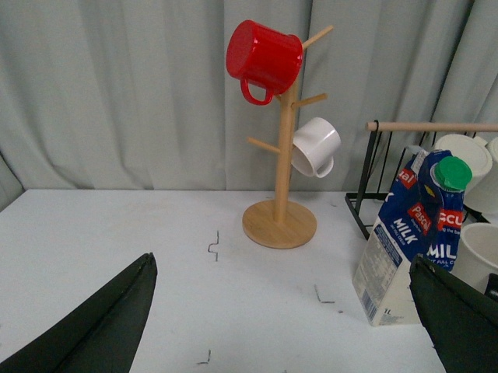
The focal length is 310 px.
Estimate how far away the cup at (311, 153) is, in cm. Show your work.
True size: about 8.8 cm
Edges: (305, 174), (323, 119)
Size in pixels = sqrt((323 - 305)^2 + (174 - 119)^2) = 58 px
Distance from the camera = focal length * true size / size in pixels = 310 * 8.8 / 58 = 47.0 cm
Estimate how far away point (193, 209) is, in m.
0.566
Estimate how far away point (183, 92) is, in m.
0.487
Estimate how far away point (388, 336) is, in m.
0.356
